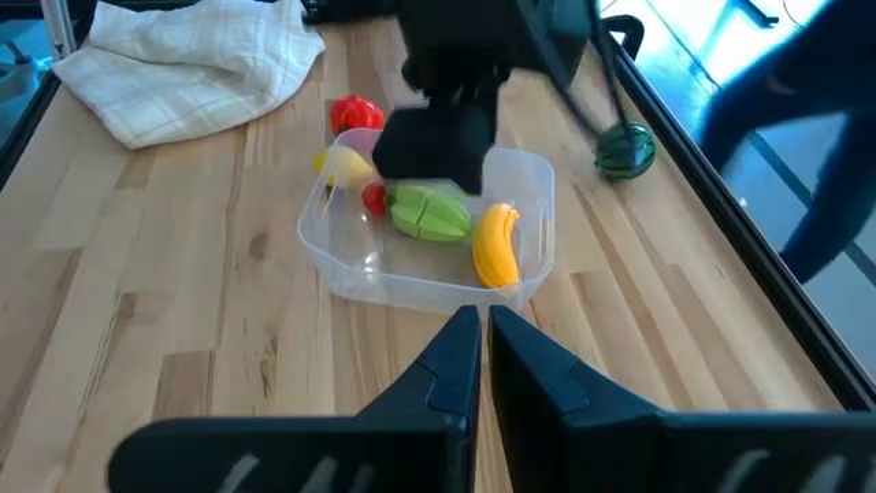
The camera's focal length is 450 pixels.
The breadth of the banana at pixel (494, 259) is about 35 mm.
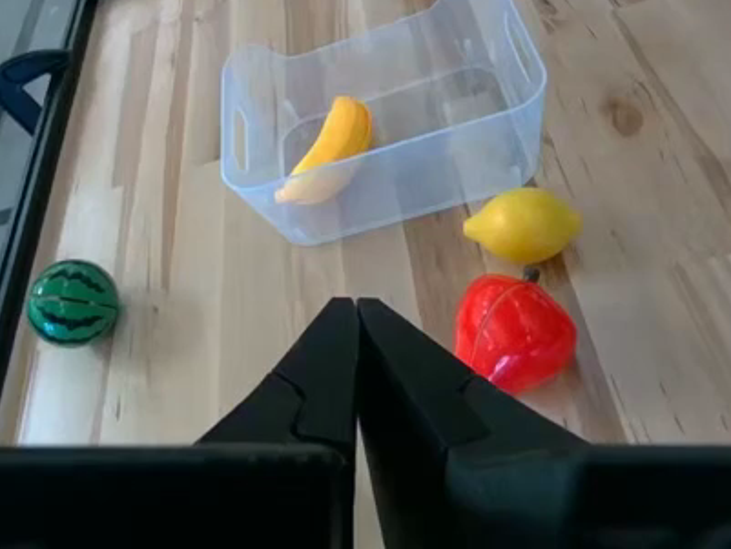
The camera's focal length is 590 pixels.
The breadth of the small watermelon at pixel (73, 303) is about 60 mm.
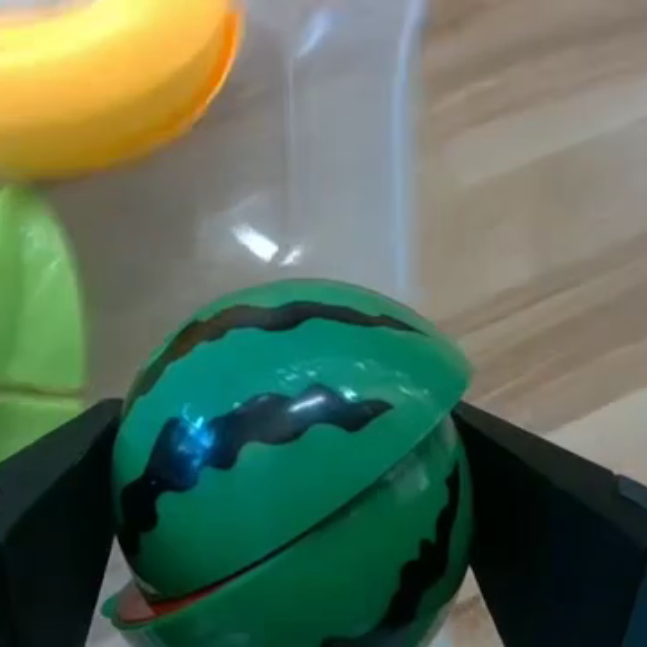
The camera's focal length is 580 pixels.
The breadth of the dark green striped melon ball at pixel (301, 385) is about 34 mm.
